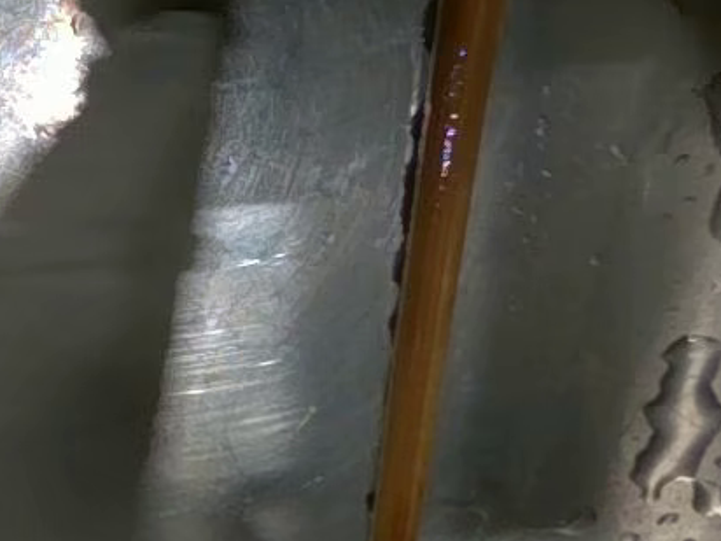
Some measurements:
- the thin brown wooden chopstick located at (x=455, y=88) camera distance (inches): 5.3
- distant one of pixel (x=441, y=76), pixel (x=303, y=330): pixel (x=303, y=330)
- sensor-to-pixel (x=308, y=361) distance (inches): 6.2
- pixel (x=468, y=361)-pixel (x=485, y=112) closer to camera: pixel (x=485, y=112)
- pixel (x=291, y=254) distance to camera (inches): 5.8
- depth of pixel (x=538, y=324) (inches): 6.2
